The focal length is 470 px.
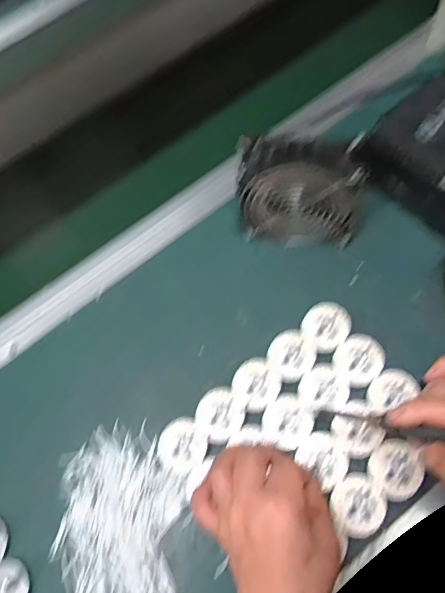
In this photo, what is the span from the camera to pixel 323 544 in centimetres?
35.0

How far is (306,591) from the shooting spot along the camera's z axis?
1.062 feet

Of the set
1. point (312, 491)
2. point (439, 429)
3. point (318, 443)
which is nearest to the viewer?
point (439, 429)

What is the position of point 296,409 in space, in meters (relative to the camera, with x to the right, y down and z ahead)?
(0.069, 0.106, 0.439)

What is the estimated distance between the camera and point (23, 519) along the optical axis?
0.441 meters

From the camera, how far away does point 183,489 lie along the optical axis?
1.415ft

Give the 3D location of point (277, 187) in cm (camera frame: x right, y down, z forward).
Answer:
(5.3, -10.6, 45.6)

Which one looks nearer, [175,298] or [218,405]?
[218,405]

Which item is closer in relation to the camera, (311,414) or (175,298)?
(311,414)

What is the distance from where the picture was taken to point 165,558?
1.368 ft

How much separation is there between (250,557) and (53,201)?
0.825 metres

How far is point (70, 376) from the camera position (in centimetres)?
50.0

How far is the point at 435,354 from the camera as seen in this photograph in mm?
476

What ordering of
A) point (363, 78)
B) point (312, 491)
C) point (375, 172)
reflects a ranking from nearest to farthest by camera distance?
point (312, 491)
point (375, 172)
point (363, 78)

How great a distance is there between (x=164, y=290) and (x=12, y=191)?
1.739ft

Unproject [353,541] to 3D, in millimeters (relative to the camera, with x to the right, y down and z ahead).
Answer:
(113, 211, 404)

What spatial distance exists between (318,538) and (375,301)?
0.250 meters

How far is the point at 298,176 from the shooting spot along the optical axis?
17.41 inches

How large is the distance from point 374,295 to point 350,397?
0.123 meters

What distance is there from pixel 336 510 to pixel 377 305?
21.1 centimetres

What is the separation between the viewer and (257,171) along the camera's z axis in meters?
0.441

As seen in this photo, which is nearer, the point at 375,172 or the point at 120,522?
the point at 120,522

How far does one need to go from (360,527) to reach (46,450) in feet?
0.991
